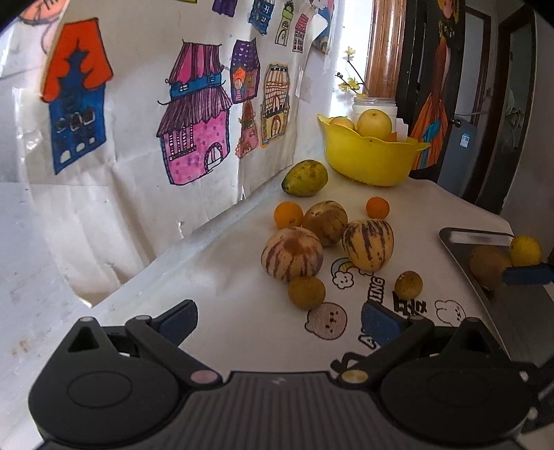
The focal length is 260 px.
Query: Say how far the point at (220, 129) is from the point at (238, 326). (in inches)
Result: 6.3 inches or so.
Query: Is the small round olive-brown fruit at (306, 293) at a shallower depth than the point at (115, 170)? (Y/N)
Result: N
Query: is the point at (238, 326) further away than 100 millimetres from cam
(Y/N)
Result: Y
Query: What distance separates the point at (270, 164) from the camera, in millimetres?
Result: 319 millimetres from the camera.
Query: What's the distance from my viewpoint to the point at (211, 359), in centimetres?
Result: The depth is 15.1 centimetres.
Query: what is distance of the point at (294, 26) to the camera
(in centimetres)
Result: Depth: 24.4 centimetres.
